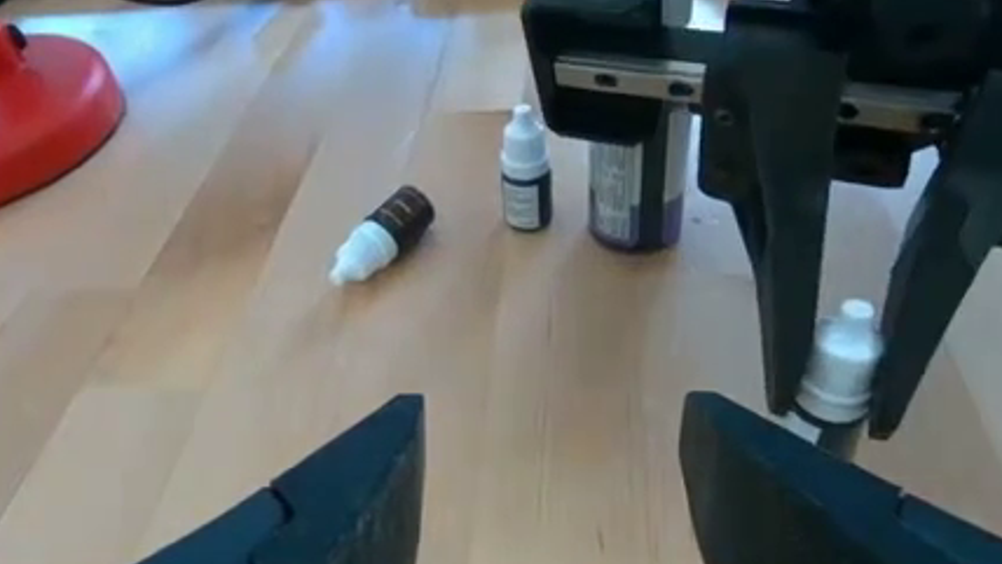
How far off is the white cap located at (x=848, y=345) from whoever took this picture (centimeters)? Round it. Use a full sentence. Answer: The distance from the camera to the white cap located at (x=848, y=345) is 16 cm.
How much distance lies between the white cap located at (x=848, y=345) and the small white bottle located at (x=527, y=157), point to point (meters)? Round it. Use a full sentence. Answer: Measured in 3D, the distance from the white cap located at (x=848, y=345) to the small white bottle located at (x=527, y=157) is 0.14 m.
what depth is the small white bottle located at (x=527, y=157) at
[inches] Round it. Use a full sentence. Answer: The camera sees the small white bottle located at (x=527, y=157) at a depth of 11 in.
